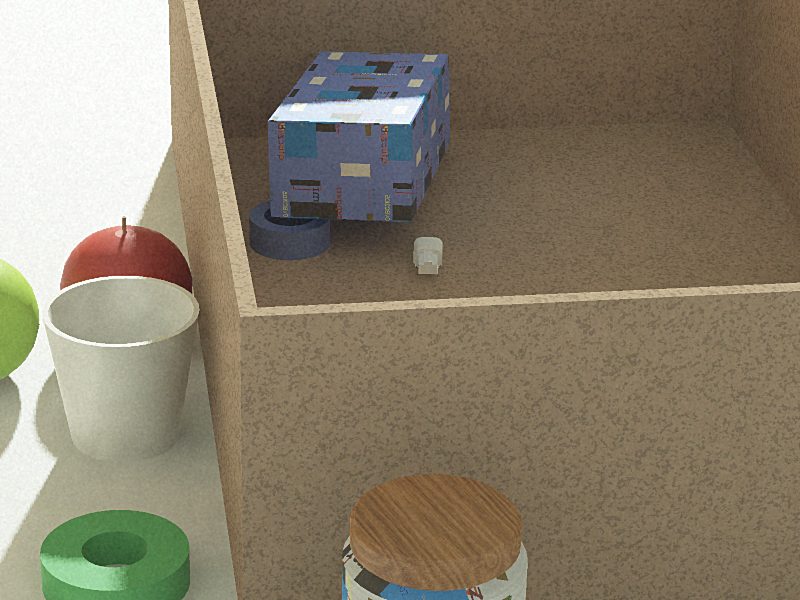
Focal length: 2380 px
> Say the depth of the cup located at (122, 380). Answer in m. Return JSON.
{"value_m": 1.22}
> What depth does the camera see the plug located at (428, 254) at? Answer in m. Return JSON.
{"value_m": 1.45}
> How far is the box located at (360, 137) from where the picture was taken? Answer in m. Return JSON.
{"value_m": 1.44}
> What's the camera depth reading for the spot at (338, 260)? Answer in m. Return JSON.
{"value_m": 1.47}
